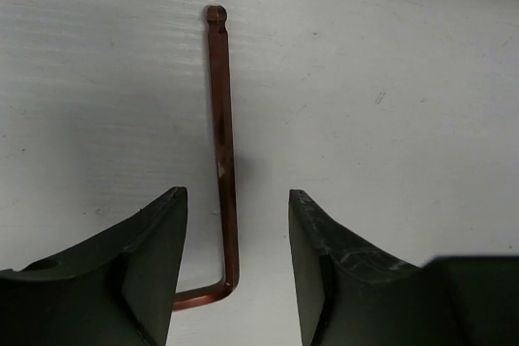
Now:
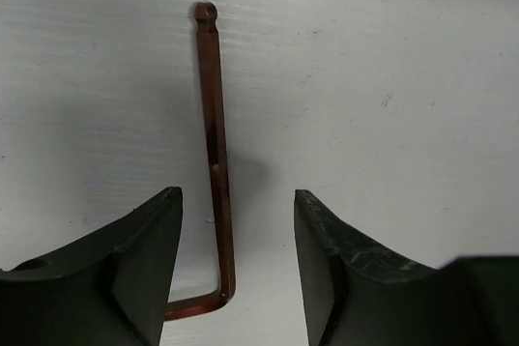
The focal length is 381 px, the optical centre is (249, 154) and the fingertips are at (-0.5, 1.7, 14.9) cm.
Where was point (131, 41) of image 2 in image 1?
[147, 41]
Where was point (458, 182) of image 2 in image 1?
[447, 175]
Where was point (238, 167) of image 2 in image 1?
[243, 159]
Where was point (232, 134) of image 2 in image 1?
[238, 128]
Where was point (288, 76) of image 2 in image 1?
[290, 74]
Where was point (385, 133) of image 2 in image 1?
[378, 128]
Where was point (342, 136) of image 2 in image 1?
[339, 131]
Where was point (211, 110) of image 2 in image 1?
[219, 106]
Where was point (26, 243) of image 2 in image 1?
[42, 233]
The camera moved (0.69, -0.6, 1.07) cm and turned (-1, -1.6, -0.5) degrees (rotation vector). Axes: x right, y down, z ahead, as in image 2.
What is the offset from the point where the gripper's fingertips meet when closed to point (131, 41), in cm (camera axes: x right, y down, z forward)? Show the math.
Match in image 1: (147, 41)
Lens distortion: small
Without the rotation = (147, 41) rotated by (1, 1.6, 0.5) degrees = (159, 34)
Disparity in x = 159 − 131 = 28 px
Pixels from centre = 159 − 249 = -90 px
Depth = (focal length × move right − pixels from centre × move ahead) / disparity = (381 × 0.69 − (-90) × 1.07) / 28 = (262.89 − (-96.3)) / 28 = 359.19 / 28 = 12.8 cm
Right of the camera = (x − centre x) × depth / focal length = (131 − 249) × 12.8 / 381 = -4.0 cm
Down from the camera = (y − centre y) × depth / focal length = (41 − 154) × 12.8 / 381 = -3.8 cm
From the fingertips = (right, down, depth) − fingertips = (-4.0, -3.8, 12.8) − (-0.5, 1.7, 14.9) = (-3.5, -5.5, -2.1) cm
Between the fingers? no
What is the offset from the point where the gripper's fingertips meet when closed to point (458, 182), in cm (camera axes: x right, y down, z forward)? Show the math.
Match in image 1: (447, 175)
Lens distortion: small
Without the rotation = (447, 175) rotated by (1, 1.6, 0.5) degrees = (460, 170)
Disparity in y = 170 − 182 = -12 px
Pixels from centre = 170 − 154 = 16 px
Depth = (focal length × move down − pixels from centre × move ahead) / disparity = (381 × (-0.6) − 16 × 1.07) / (-12) = (-228.6 − 17.12) / (-12) = -245.72 / (-12) = 20.5 cm
Right of the camera ≈ 11.4 cm
Down from the camera ≈ 1.5 cm
From the fingertips = (right, down, depth) − fingertips = (11.4, 1.5, 20.5) − (-0.5, 1.7, 14.9) = (11.9, -0.2, 5.6) cm
Between the fingers? no
